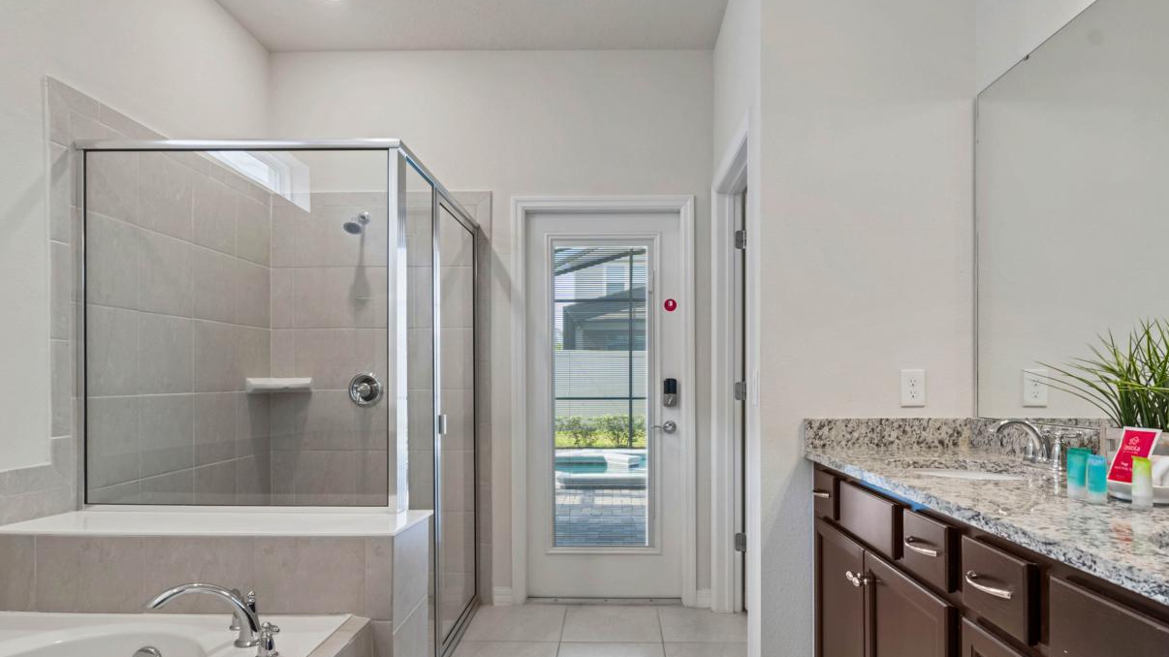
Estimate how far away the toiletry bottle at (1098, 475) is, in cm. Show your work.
Edges: (1096, 453), (1096, 503)
Actual size ≈ 9.5 cm
Apparent size = 503 − 453 = 50 px
Focal length ≈ 690 px
Distance = focal length × actual size / apparent size = 690 × 9.5 / 50 = 131.1 cm
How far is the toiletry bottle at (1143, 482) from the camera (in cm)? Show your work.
Edges: (1140, 456), (1142, 508)
Actual size ≈ 9.4 cm
Apparent size = √((1142 − 1140)² + (508 − 456)²) = 52 px
Distance = focal length × actual size / apparent size = 690 × 9.4 / 52 = 124.7 cm
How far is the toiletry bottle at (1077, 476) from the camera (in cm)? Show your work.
Edges: (1079, 447), (1073, 497)
Actual size ≈ 10.2 cm
Apparent size = √((1079 − 1073)² + (497 − 447)²) = 50 px
Distance = focal length × actual size / apparent size = 690 × 10.2 / 50 = 140.8 cm
